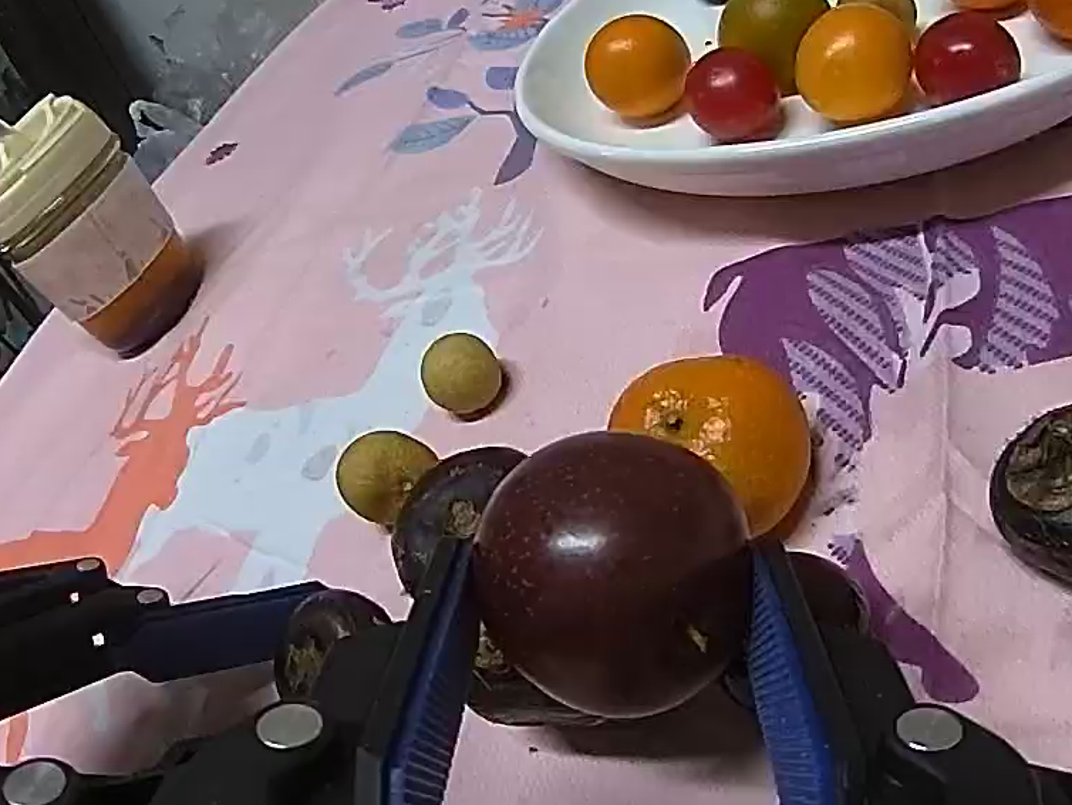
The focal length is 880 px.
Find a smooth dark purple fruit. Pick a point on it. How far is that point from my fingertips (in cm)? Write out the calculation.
Where the fingertips would meet: at (620, 583), depth ~ 12.9 cm
Smooth dark purple fruit: at (610, 576), depth ~ 10.8 cm
Forward = object depth - fingertip depth = 10.8 - 12.9 = -2.1 cm
Right of the fingertips ~ -0.1 cm
Down from the fingertips ~ -0.7 cm
Total distance = sqrt(forward**2 + right**2 + down**2) = sqrt((-2.1)**2 + (-0.1)**2 + (-0.7)**2) = 2.2 cm
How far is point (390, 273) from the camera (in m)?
0.325
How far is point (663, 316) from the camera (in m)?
0.237
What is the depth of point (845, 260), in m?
0.224
